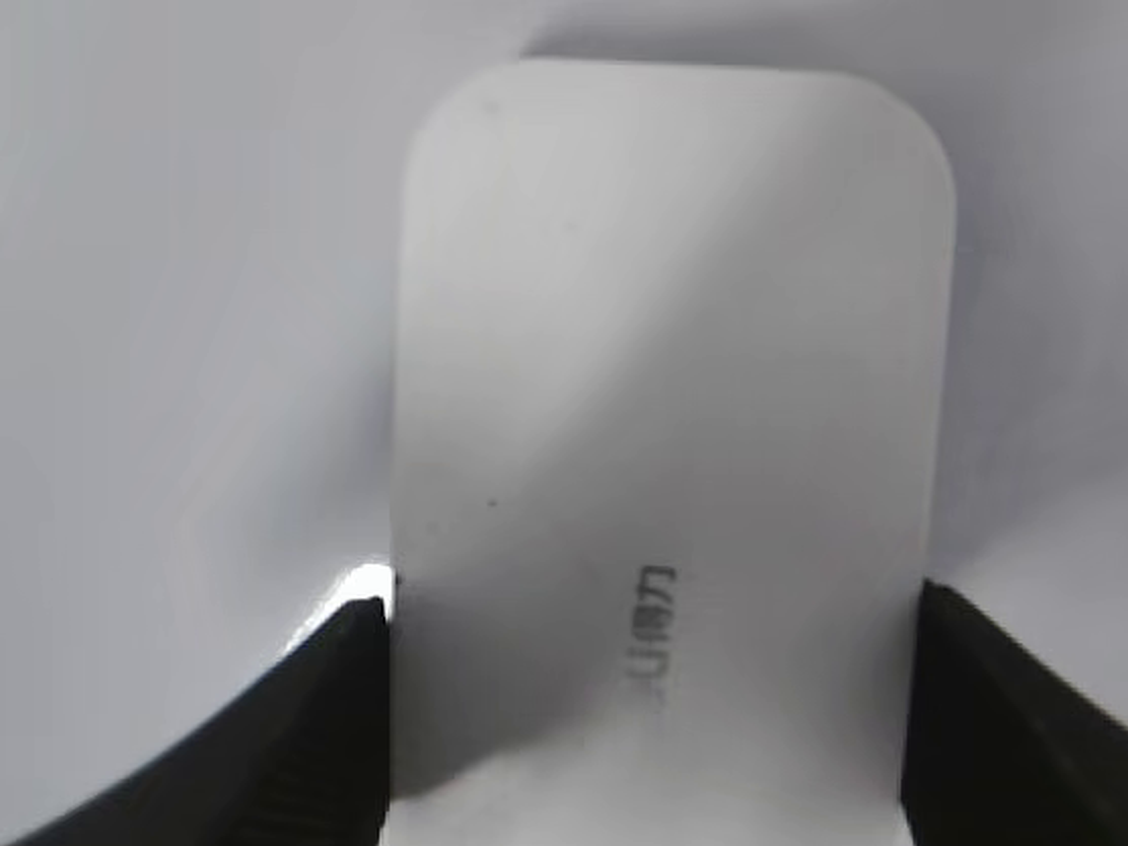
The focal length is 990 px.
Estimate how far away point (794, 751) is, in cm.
11.3
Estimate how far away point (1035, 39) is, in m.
0.141
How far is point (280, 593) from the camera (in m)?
0.156
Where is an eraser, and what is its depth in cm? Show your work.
Position in the image: (670, 406)
Endpoints: (392, 515), (927, 521)
Size in the image = √((927 − 392)² + (521 − 515)²) = 535 px
Real size ≈ 5.9 cm
Distance from the camera = focal length × real size / size in the image = 990 × 5.9 / 535 = 10.9 cm
